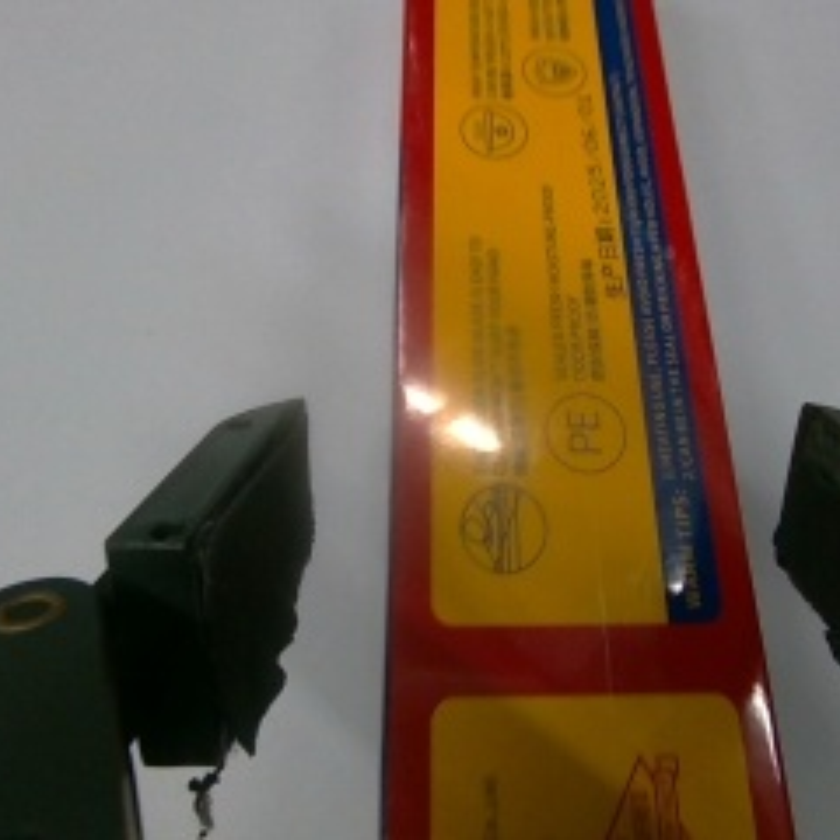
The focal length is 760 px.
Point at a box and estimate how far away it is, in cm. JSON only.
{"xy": [579, 712], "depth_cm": 10.2}
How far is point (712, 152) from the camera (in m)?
0.21
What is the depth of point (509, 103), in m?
0.14
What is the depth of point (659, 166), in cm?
13.6
